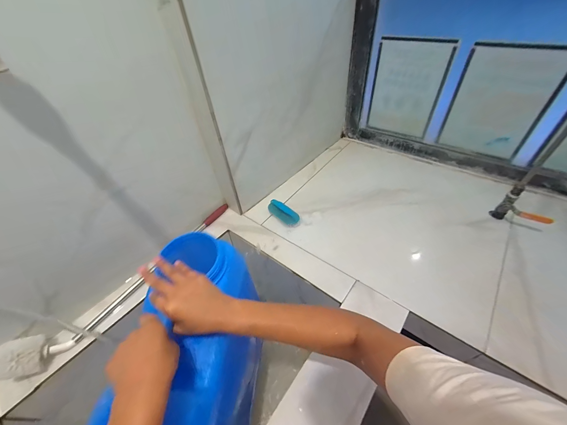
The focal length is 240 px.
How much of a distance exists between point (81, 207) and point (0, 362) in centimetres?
32.1

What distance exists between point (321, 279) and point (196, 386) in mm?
358

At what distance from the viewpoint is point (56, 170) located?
460 millimetres

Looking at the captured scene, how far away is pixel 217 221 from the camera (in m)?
0.775

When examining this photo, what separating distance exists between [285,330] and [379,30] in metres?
0.904

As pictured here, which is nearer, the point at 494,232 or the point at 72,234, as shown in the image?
the point at 72,234

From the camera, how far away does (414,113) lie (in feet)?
2.783

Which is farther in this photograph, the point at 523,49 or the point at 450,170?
the point at 450,170

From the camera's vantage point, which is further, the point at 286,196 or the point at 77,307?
the point at 286,196

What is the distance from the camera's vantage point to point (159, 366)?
27.6 centimetres

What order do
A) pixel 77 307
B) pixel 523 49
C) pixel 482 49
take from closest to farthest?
pixel 77 307, pixel 523 49, pixel 482 49

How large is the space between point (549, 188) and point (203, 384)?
1.065 m

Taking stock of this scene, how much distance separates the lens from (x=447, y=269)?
69.4cm

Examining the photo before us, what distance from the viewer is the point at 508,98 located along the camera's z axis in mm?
705

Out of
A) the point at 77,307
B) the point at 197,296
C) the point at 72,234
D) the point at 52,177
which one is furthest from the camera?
the point at 77,307

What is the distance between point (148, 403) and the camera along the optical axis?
9.88 inches

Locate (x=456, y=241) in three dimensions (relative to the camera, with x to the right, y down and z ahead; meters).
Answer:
(0.498, 0.083, 0.688)

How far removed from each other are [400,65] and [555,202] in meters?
0.640

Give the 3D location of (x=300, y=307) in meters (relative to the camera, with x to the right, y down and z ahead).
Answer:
(0.025, 0.146, 0.368)

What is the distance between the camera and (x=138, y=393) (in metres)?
0.252

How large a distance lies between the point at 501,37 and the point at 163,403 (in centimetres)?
112.3

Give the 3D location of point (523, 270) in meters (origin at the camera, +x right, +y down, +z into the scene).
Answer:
(0.690, 0.167, 0.689)

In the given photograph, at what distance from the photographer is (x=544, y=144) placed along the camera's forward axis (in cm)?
69.8
